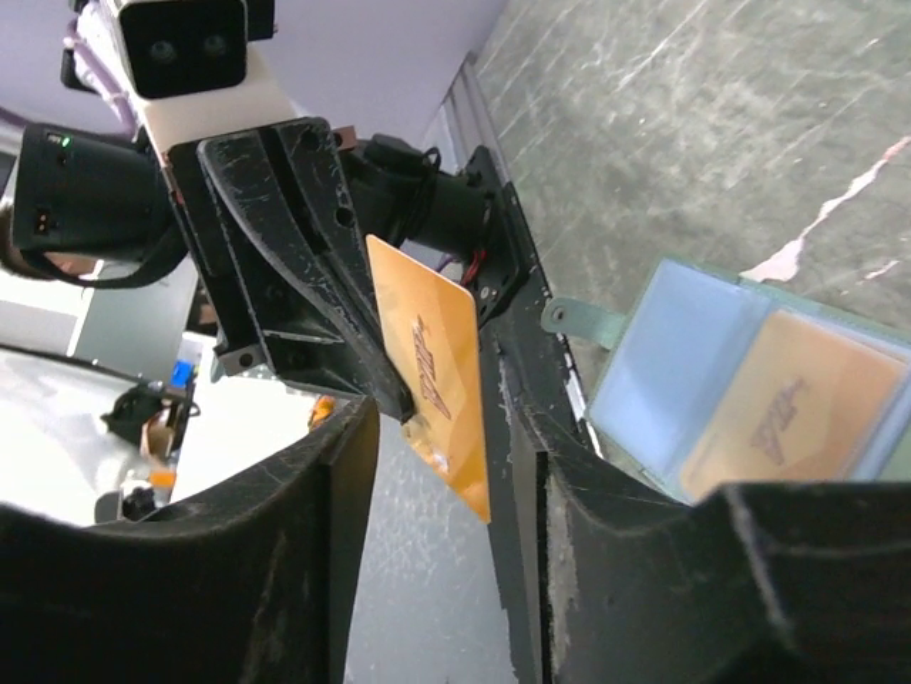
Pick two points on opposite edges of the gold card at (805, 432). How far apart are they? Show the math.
Real size: about 5.5 cm
Endpoints: (728, 388), (854, 460)
Size in pixels = sqrt((854 - 728)^2 + (460 - 388)^2) = 145 px
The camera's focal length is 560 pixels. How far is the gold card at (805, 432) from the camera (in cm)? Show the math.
Depth = focal length * real size / size in pixels = 560 * 5.5 / 145 = 21.2 cm
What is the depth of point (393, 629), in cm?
47.4
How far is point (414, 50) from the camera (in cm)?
66.5
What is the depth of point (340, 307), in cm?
19.9
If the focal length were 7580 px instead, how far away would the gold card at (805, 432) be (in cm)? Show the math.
Depth = focal length * real size / size in pixels = 7580 * 5.5 / 145 = 287.5 cm
